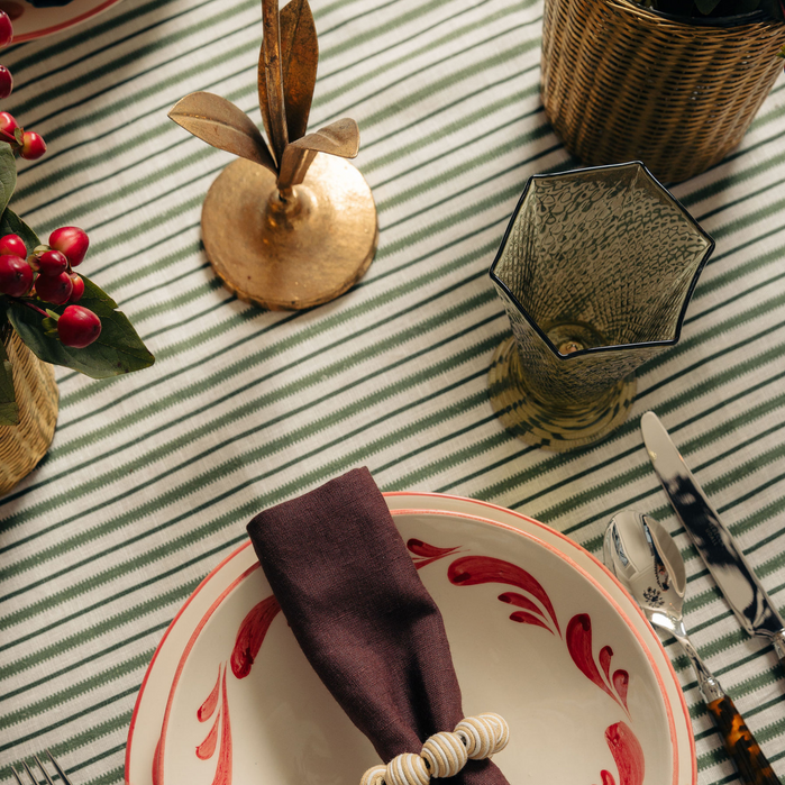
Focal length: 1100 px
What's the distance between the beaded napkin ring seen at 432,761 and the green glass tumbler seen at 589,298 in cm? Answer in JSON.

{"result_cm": 26.0}

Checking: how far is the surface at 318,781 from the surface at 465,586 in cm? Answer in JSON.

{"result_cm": 11.3}

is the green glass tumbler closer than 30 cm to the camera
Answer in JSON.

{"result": false}

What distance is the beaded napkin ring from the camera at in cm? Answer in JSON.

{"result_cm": 46.0}

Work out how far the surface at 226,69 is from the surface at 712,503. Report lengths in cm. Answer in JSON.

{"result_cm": 35.8}

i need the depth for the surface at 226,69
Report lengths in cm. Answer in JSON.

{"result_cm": 61.0}

